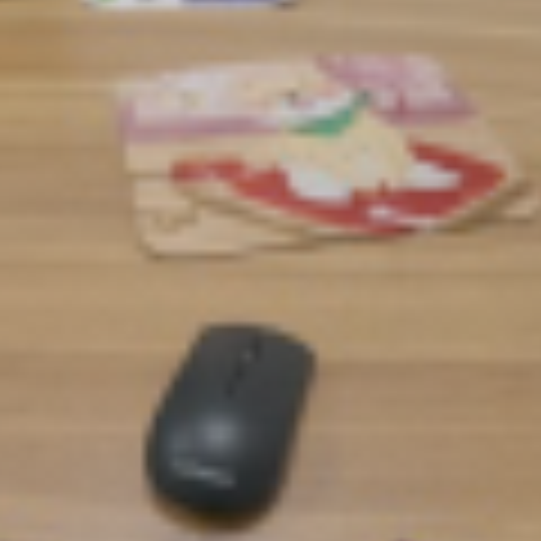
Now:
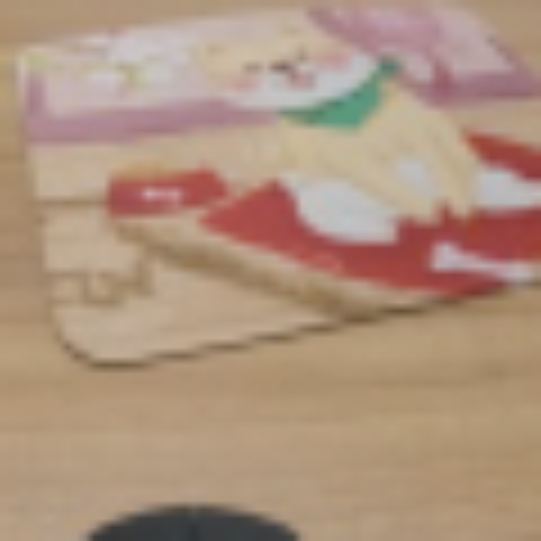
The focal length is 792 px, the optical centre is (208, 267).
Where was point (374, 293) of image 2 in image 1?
[330, 229]
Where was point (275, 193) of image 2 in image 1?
[275, 173]
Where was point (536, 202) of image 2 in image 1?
[447, 184]
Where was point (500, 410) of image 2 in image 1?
[398, 295]
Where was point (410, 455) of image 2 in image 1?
[339, 313]
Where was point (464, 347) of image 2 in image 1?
[382, 261]
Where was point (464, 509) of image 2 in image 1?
[367, 342]
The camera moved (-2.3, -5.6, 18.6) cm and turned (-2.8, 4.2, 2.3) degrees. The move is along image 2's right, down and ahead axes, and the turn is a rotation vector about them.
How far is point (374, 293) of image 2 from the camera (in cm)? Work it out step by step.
Match in image 1: (330, 229)
Lens distortion: small
With the camera's turn undone = (330, 229) rotated by (2.8, -4.2, -2.3) degrees = (269, 187)
Parallax in y = 187 - 293 = -106 px
Pixels from centre = 187 - 267 = -80 px
Depth = (focal length * move down - pixels from centre * move ahead) / parallax = (792 * (-5.6) - (-80) * 18.6) / (-106) = (-4435.2 - (-1488)) / (-106) = -2947.2 / (-106) = 27.8 cm
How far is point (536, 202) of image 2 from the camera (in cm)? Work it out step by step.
Match in image 1: (447, 184)
Lens distortion: too large to triangulate
Estimated depth ≈ 31.3 cm
